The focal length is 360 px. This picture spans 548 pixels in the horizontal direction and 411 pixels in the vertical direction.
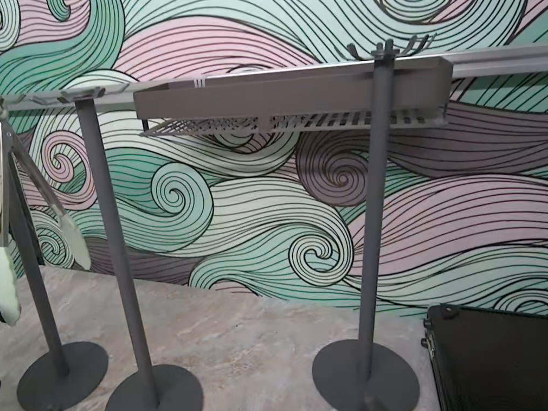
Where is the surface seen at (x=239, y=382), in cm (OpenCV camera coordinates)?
(-5.4, 24.6, 53.9)

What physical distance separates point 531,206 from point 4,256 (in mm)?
714

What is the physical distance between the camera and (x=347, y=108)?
44.7 centimetres

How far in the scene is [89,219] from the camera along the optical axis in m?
0.799

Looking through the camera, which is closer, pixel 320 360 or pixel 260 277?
pixel 320 360

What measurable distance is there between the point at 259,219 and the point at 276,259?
0.268 ft

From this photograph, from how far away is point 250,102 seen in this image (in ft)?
1.536

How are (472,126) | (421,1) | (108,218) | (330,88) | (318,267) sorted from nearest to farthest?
(108,218) < (330,88) < (421,1) < (472,126) < (318,267)

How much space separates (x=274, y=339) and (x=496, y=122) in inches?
17.26

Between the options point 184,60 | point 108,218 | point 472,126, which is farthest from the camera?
point 184,60

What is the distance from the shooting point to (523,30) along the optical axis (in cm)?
52.7

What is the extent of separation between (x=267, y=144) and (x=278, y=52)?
0.139 metres

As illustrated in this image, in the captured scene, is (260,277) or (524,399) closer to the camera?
(524,399)

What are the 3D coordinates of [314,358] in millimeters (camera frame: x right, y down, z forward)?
(57, 225, 593)

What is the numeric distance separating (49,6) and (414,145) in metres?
0.698

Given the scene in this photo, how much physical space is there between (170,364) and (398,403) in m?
0.328

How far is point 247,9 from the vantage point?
0.578m

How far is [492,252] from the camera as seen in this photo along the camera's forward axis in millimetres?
635

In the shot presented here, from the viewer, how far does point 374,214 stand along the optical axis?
46.5 cm

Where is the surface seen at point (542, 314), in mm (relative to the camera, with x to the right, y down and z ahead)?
(398, 157, 649)

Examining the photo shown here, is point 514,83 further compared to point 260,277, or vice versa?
point 260,277

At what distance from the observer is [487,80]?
561mm

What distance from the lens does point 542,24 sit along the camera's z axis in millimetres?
520
